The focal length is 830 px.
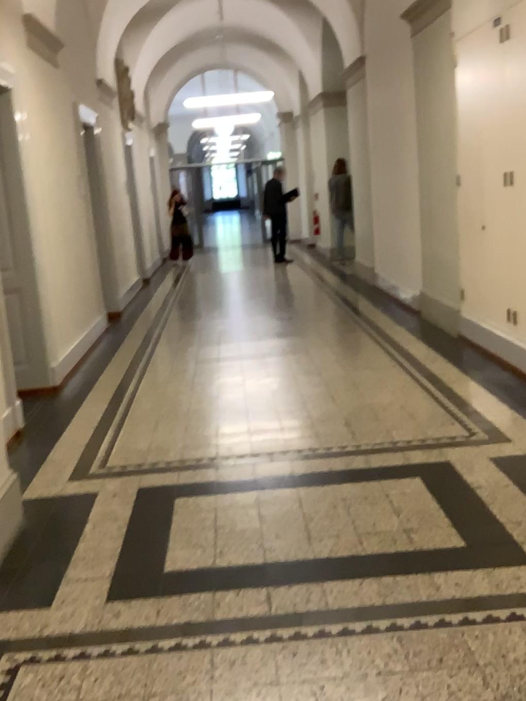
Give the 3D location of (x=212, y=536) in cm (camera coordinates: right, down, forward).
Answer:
(-22, 80, 360)

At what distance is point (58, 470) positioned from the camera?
15.1 feet

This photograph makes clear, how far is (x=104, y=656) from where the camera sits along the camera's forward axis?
8.94ft

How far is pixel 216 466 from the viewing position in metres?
4.49

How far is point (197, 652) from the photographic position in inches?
106

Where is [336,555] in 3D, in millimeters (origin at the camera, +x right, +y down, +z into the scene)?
(291, 813, 3325)

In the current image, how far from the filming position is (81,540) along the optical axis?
3.66 metres

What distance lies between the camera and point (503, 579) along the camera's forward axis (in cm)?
303

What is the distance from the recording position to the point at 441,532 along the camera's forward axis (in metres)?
3.47

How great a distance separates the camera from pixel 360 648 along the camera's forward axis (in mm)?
2662

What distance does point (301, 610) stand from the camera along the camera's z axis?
9.58 feet
